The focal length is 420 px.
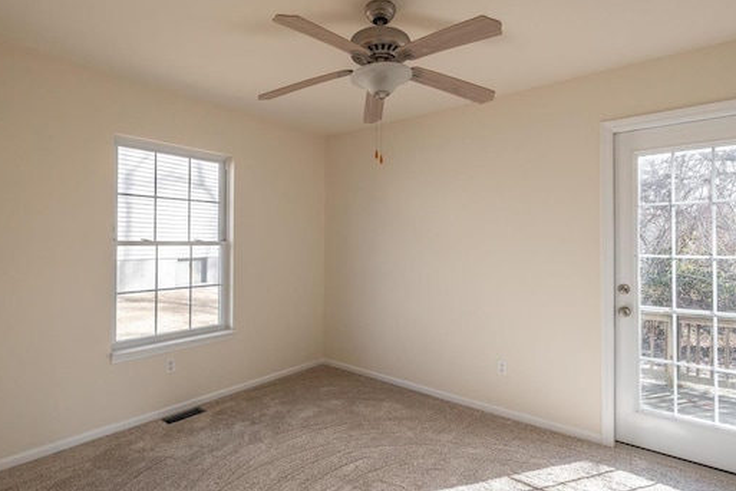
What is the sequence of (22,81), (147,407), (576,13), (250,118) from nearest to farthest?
(576,13), (22,81), (147,407), (250,118)

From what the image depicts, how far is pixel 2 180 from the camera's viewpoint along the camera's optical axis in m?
2.63

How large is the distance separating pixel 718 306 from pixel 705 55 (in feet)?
5.08

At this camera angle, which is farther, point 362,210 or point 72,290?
point 362,210

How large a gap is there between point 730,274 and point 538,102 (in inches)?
67.2

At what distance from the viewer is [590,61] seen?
9.17 feet

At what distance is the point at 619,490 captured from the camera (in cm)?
241

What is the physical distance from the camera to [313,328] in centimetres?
475

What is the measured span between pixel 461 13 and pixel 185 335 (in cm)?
320

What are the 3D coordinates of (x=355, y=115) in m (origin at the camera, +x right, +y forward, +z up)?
(-0.12, 4.00, 1.23)

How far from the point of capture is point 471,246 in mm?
3664

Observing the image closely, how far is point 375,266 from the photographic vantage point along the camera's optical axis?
438 centimetres

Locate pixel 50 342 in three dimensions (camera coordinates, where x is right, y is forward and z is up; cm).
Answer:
(-212, 284, -65)

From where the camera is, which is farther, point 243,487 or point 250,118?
point 250,118

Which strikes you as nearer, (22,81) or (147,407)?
(22,81)

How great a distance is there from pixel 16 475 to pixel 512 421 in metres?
3.35

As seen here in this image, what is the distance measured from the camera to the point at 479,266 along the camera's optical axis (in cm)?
361

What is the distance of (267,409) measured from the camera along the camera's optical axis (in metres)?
3.53

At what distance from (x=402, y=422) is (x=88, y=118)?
3209 mm

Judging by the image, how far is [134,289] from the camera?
3335 millimetres

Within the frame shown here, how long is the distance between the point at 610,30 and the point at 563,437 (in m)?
2.70

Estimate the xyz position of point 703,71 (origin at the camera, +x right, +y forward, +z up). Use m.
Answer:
(2.07, 2.60, 1.08)

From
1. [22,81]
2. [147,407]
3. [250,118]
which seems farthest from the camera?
[250,118]
